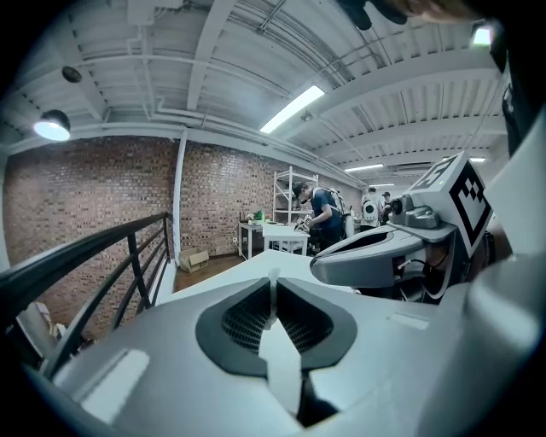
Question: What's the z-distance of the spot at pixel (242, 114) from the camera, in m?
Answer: 2.12

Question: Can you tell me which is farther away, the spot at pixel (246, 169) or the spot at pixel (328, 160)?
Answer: spot at pixel (328, 160)

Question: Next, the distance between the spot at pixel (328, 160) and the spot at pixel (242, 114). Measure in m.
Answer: 3.57

